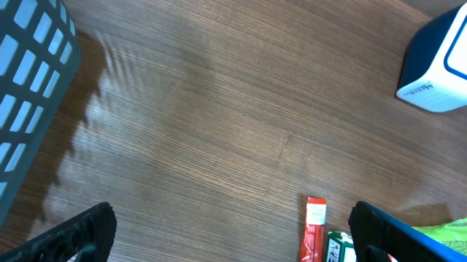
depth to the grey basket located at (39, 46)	7.5 inches
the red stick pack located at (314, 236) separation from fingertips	9.8 inches
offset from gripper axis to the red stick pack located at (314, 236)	right by 4.0 inches; down by 7.0 inches
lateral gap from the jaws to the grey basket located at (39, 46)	left by 6.2 inches
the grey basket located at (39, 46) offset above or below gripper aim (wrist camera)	up by 2.0 inches
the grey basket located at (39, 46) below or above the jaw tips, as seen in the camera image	above
